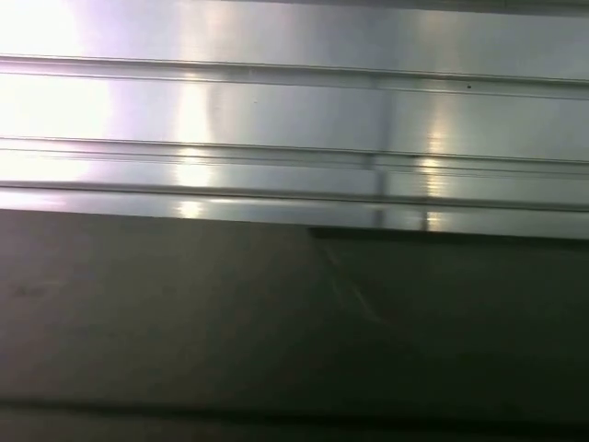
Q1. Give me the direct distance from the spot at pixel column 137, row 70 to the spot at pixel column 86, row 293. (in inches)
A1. 4.5 in

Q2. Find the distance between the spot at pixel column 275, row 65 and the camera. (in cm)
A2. 18.5 cm

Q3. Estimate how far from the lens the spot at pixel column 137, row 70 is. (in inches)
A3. 7.3 in

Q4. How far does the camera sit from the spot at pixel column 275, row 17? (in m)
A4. 0.182 m

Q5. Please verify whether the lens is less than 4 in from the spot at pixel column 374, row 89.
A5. nope

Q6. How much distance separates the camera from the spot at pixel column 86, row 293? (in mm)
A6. 150 mm

